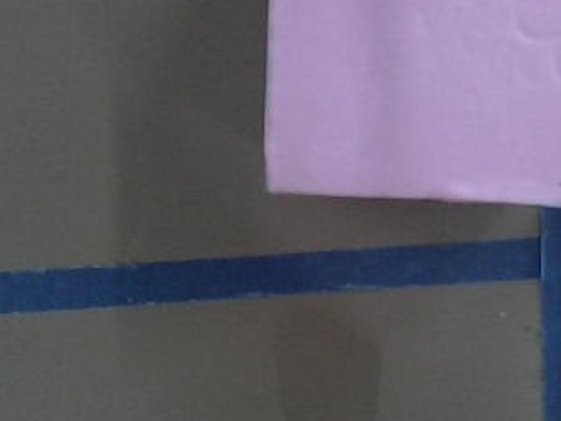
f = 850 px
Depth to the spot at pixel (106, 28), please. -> I'd estimate 18.5 cm.
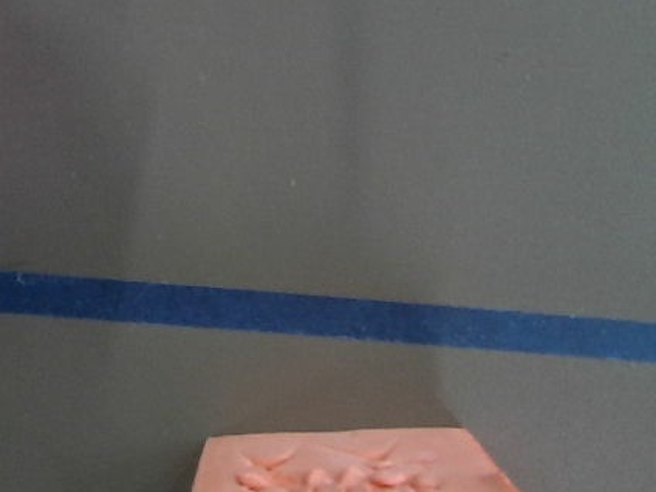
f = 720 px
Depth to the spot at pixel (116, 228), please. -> I'd estimate 16.7 cm.
